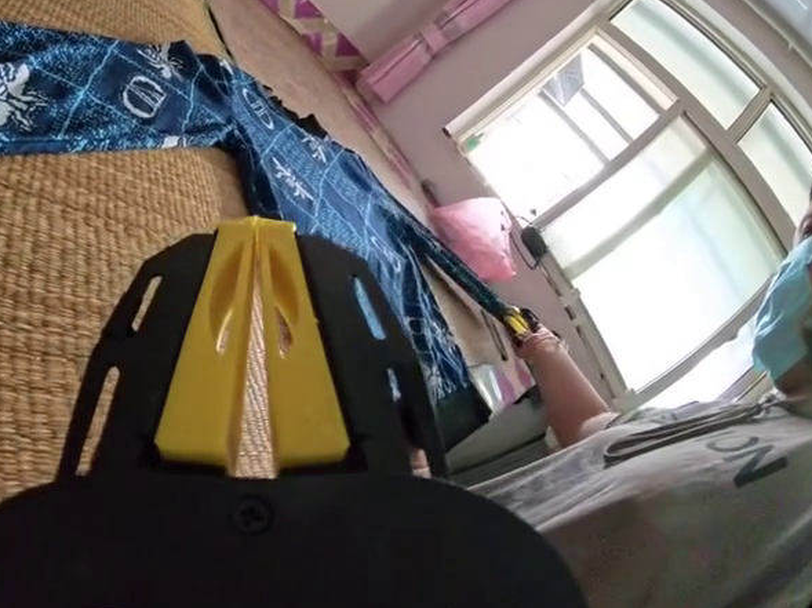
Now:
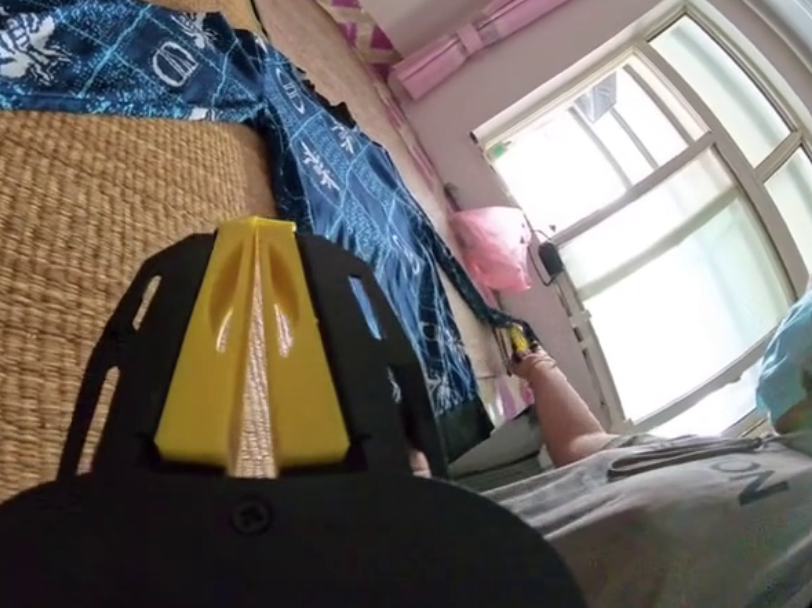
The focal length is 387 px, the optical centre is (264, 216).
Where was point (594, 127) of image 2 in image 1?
[565, 109]
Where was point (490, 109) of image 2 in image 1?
[460, 103]
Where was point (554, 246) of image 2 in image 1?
[536, 229]
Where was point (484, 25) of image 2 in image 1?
[446, 22]
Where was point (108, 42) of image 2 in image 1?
[80, 82]
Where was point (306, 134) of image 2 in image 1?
[277, 149]
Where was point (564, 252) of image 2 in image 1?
[546, 235]
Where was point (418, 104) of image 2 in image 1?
[388, 106]
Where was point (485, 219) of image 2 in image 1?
[465, 212]
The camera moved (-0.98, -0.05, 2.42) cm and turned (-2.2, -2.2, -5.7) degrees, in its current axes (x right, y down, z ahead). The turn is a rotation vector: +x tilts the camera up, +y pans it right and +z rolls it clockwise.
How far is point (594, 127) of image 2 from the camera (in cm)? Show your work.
Same point in image 1: (565, 109)
Lens distortion: too large to triangulate
Estimated depth ≈ 165.7 cm
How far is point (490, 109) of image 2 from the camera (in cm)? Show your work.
Same point in image 1: (460, 103)
Lens distortion: too large to triangulate
Estimated depth ≈ 196.4 cm
